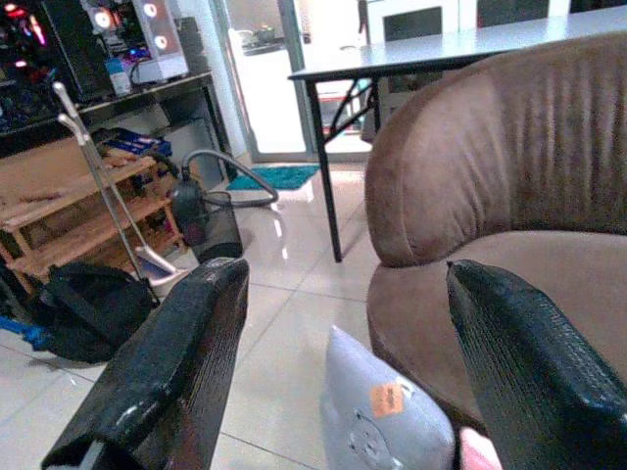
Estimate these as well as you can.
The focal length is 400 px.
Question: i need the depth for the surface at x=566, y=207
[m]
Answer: 0.816m

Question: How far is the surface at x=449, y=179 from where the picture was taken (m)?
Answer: 0.795m

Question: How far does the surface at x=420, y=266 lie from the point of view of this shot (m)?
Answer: 0.806m

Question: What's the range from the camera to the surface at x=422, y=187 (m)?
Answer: 0.765m

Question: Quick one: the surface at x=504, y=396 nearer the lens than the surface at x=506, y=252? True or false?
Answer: True

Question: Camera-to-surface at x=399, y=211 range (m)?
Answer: 0.762m

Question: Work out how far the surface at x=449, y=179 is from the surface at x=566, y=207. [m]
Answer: 0.256m

